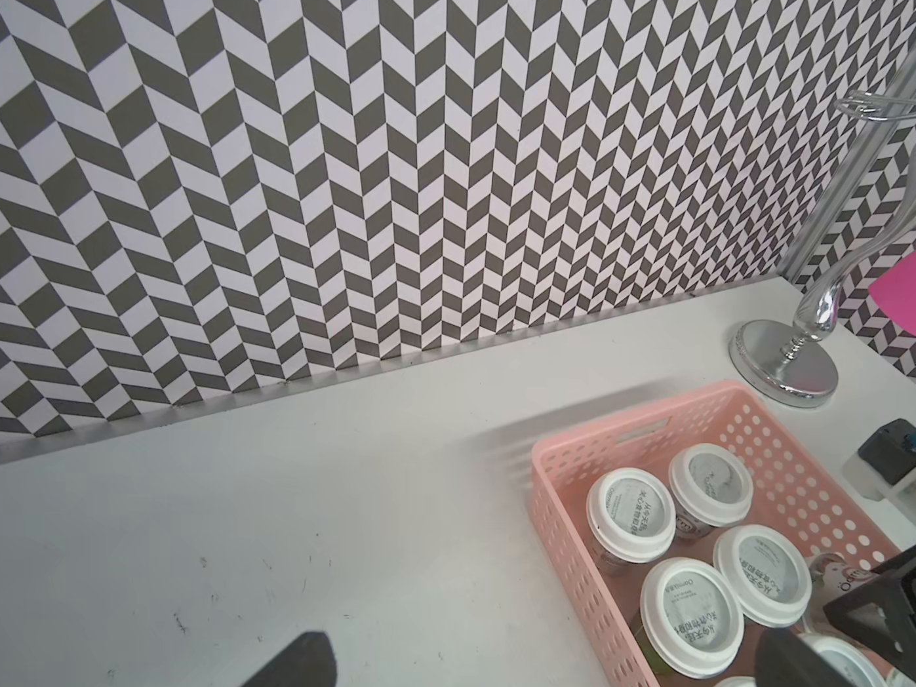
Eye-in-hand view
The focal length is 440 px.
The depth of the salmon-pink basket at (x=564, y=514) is 33.1 centimetres.
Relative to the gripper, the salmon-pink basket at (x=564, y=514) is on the right.
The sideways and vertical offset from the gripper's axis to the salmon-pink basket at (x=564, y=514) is 3.2 centimetres right and 14.0 centimetres down.
